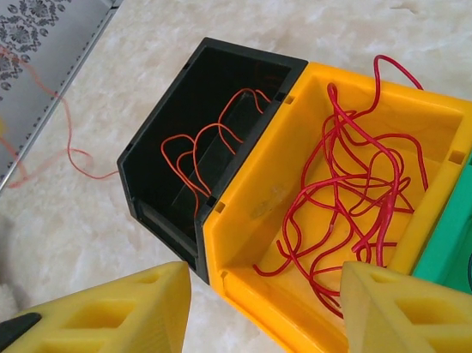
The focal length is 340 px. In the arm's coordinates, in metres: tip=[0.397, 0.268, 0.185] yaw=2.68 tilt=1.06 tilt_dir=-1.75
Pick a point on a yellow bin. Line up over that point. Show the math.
Yellow bin: pixel (241, 228)
Spot straight below the gripper: (377, 320)
Offset right in the picture ≈ -0.073 m
Offset up in the picture ≈ 0.059 m
Picture right, in the arm's axes = (cos(yaw), sin(yaw)) = (cos(2.68), sin(2.68)) = (-0.895, 0.445)
Picture up, in the arm's axes = (-sin(yaw), cos(yaw)) = (-0.445, -0.895)
Move = offset right × picture right + offset up × picture up = -0.073 × (-0.895, 0.445) + 0.059 × (-0.445, -0.895) = (0.039, -0.085) m
New position = tip + move = (0.397, 0.268) + (0.039, -0.085) = (0.436, 0.183) m
Length of the move = √(0.039² + (-0.085)²) = 0.094 m
Lined up before the move (within 0.02 m)? 0.094 ≥ 0.02, so no
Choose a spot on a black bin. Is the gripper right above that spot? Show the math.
Black bin: pixel (222, 68)
Spot straight below the gripper: (377, 320)
Offset right in the picture ≈ -0.095 m
Offset up in the picture ≈ 0.218 m
Picture right, in the arm's axes = (cos(yaw), sin(yaw)) = (cos(2.68), sin(2.68)) = (-0.895, 0.445)
Picture up, in the arm's axes = (-sin(yaw), cos(yaw)) = (-0.445, -0.895)
Move = offset right × picture right + offset up × picture up = -0.095 × (-0.895, 0.445) + 0.218 × (-0.445, -0.895) = (-0.012, -0.237) m
New position = tip + move = (0.397, 0.268) + (-0.012, -0.237) = (0.385, 0.031) m
Length of the move = √((-0.012)² + (-0.237)²) = 0.237 m
Lined up (within 0.02 m)? 0.237 ≥ 0.02, so no
